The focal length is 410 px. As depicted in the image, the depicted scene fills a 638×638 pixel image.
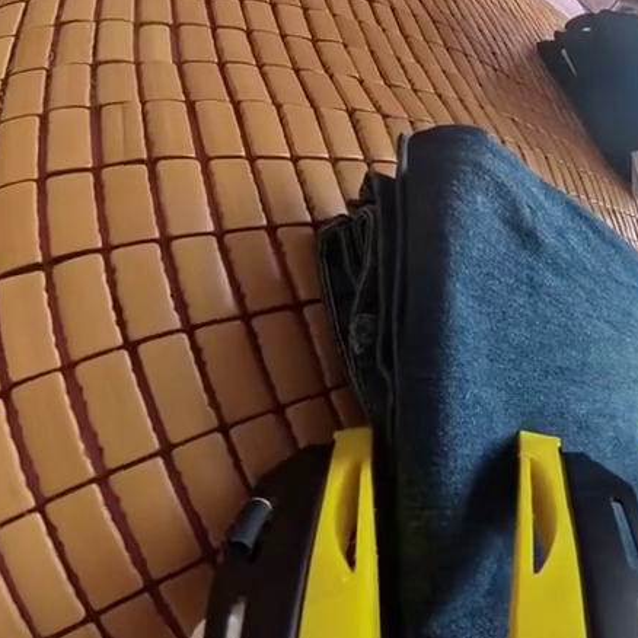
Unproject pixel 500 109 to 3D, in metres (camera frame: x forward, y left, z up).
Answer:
(0.361, -0.158, 0.216)

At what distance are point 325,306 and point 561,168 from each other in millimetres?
347

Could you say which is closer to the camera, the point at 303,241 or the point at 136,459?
the point at 136,459

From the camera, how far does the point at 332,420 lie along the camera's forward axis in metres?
0.179

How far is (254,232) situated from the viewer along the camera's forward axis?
0.199 meters

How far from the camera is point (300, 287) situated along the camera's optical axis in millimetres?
198

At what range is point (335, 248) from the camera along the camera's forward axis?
19.8cm

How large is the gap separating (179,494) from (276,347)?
2.84 inches

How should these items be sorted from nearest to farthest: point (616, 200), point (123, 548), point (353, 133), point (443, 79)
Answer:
1. point (123, 548)
2. point (353, 133)
3. point (443, 79)
4. point (616, 200)

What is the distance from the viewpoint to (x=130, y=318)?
6.33 inches

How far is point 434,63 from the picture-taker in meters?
0.336

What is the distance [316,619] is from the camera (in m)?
0.061

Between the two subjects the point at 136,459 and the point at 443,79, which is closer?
the point at 136,459

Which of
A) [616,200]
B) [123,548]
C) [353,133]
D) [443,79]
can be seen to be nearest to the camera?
[123,548]

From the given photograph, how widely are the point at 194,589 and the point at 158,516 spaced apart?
1.16 inches

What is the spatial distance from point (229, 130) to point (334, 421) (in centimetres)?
15.9

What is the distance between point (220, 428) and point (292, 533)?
84mm

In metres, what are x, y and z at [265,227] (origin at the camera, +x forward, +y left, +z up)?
(0.202, 0.026, 0.043)

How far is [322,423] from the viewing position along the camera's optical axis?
176 mm

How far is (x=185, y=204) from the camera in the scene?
189mm

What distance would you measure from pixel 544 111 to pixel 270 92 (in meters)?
0.357

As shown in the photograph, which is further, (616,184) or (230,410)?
(616,184)

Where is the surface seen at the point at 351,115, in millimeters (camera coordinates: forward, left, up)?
(260, -13, 132)
